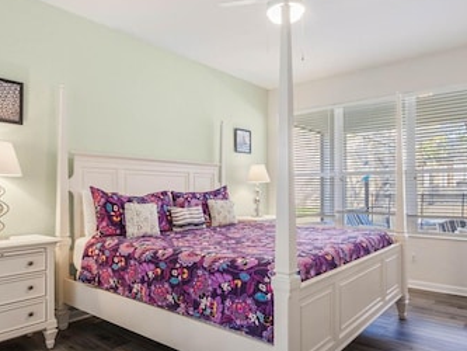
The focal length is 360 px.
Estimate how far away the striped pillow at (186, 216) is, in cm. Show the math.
Opposite edges: (170, 219), (205, 216)
Physical size ≈ 32.6 cm
Size in pixels = √((205 − 170)² + (219 − 216)²) = 35 px
Distance = focal length × physical size / size in pixels = 360 × 32.6 / 35 = 335.3 cm
